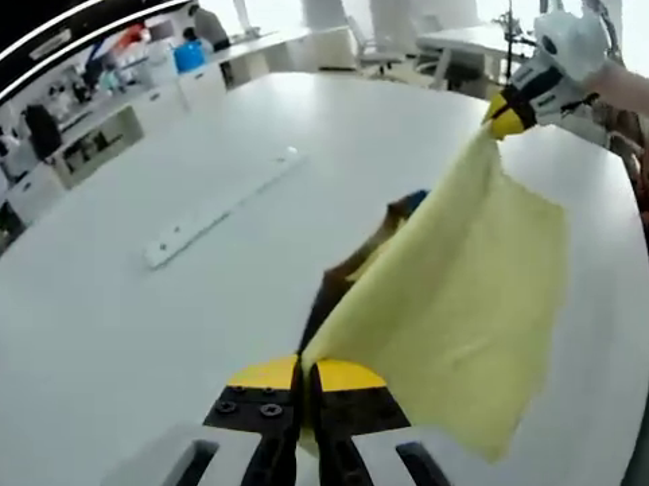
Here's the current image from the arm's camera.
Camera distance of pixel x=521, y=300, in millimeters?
210 mm.
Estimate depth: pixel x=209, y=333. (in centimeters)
Approximately 24.6 cm.
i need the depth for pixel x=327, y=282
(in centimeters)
Its depth is about 26.6 cm.
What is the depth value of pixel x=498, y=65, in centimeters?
194.4 cm from the camera.
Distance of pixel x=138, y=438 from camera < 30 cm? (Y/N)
Y
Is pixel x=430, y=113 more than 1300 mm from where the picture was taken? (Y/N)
N
